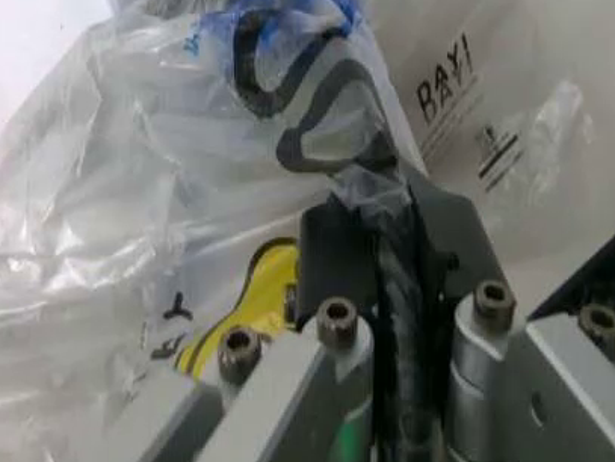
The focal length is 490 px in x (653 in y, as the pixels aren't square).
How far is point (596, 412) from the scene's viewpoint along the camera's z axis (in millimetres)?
65

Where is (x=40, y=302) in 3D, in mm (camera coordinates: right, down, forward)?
(-93, 19, 175)

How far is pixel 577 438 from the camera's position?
6.9cm

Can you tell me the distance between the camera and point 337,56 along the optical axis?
11.6 centimetres

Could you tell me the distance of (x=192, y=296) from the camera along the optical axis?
0.498 feet

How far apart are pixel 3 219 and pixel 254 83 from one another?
0.117 m

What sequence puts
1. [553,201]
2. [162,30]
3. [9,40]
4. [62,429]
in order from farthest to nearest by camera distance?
1. [553,201]
2. [9,40]
3. [62,429]
4. [162,30]

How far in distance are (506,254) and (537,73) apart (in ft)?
0.561

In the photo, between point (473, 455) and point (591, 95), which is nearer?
point (473, 455)

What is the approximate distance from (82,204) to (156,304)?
0.034 metres

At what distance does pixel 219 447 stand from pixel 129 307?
0.106 metres

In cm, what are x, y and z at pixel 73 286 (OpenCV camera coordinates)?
(-7.9, 1.4, 16.8)

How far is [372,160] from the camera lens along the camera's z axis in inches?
4.59

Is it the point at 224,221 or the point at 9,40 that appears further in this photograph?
the point at 9,40

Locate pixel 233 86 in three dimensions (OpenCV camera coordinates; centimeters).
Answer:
(-1.8, -2.7, 12.1)

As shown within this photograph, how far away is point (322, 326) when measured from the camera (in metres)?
0.090

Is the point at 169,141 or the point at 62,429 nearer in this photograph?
the point at 169,141

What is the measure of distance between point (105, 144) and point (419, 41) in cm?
26.5

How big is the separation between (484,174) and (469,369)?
334mm

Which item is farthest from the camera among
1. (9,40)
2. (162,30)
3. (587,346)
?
(9,40)

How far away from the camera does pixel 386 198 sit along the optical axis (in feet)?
0.371

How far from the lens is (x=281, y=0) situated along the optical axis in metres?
0.124

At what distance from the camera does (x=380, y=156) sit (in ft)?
0.384
